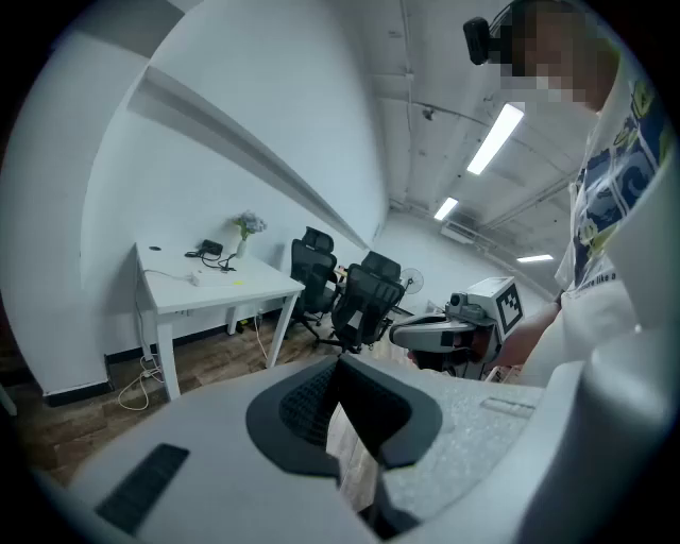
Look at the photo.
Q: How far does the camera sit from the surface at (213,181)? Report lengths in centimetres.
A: 75.6 cm or so.
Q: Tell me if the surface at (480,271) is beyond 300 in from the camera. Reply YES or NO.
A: NO.
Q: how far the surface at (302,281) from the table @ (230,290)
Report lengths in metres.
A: Around 1.131 m, point to point.
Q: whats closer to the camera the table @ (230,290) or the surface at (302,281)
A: It looks like the table @ (230,290) is nearer.
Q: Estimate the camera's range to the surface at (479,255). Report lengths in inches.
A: I'd estimate 178.0 in.
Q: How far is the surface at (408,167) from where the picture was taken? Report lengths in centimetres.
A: About 313.9 cm.
